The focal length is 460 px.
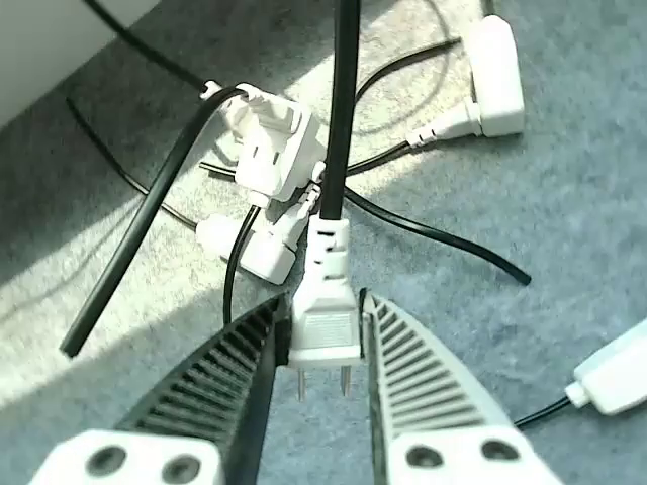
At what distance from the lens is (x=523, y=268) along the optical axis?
238mm

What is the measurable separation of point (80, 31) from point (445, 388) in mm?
322

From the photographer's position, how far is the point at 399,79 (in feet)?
0.874

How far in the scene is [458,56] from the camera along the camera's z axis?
260mm

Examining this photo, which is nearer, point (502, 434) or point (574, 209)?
point (502, 434)

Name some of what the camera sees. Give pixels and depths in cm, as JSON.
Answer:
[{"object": "grey carpet", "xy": [567, 254], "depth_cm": 23.5}]

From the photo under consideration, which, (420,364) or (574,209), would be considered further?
(574,209)

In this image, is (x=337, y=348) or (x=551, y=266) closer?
(x=337, y=348)

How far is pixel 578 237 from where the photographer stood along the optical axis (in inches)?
9.23

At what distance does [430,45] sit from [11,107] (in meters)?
0.284

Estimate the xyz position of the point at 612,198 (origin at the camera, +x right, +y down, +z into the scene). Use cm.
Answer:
(14.6, -2.2, 23.3)

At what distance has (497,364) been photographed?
0.235 m

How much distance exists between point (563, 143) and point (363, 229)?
0.375ft

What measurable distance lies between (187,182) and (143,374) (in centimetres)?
11.9

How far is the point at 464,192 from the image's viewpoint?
0.249 metres

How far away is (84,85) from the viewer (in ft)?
1.035

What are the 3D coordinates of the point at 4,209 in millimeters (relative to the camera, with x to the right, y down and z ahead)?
(-220, -23, 315)

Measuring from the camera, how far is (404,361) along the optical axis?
0.326ft
